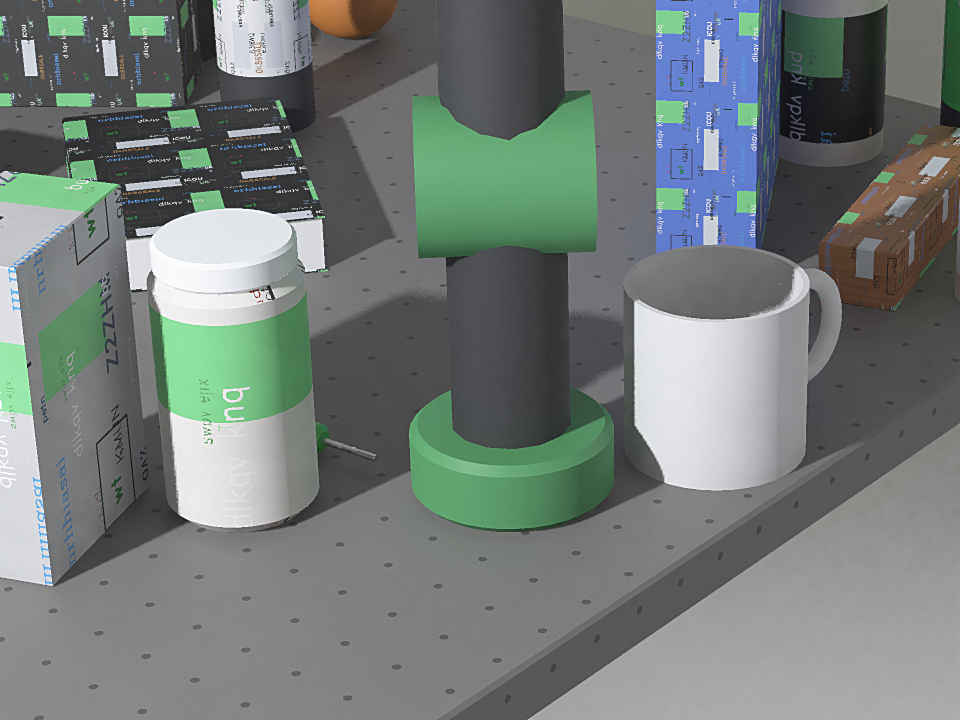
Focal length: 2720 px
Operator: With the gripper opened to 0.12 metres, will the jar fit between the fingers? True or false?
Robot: True.
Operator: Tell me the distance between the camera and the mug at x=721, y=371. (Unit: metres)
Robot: 1.3 metres.
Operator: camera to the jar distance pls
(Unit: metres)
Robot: 1.2 metres.
